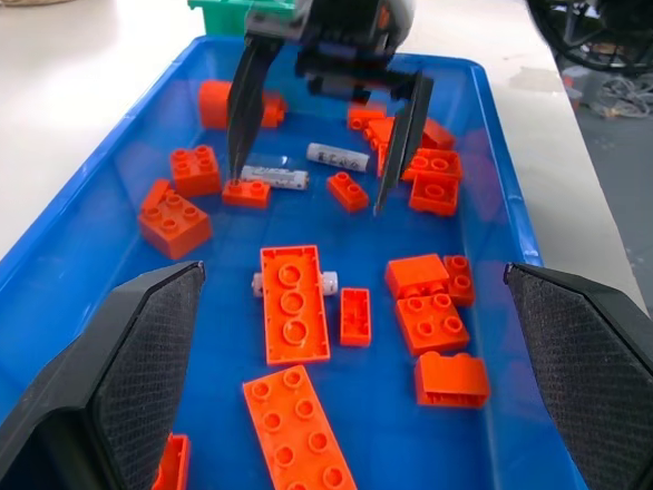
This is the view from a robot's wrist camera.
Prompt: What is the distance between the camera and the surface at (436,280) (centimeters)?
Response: Around 24.0 cm.

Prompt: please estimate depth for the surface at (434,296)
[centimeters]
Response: Around 23.6 cm.

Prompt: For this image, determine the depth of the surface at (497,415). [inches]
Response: Around 7.5 in.

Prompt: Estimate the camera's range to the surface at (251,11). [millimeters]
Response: Around 222 mm.

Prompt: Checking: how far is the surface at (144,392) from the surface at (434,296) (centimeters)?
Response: Around 19.0 cm.

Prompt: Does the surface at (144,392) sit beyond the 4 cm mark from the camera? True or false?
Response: True.

